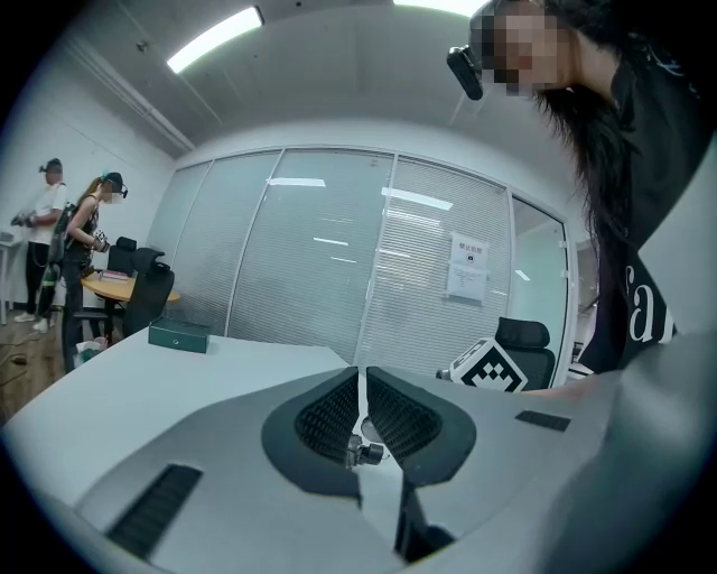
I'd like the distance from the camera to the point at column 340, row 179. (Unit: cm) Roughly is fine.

125 centimetres

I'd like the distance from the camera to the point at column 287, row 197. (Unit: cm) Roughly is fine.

126 centimetres

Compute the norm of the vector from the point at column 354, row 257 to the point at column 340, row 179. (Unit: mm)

684 millimetres

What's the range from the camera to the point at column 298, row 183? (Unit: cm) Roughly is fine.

127 centimetres

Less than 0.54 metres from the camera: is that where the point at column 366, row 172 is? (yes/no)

no

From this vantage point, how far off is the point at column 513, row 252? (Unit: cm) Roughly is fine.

109 centimetres

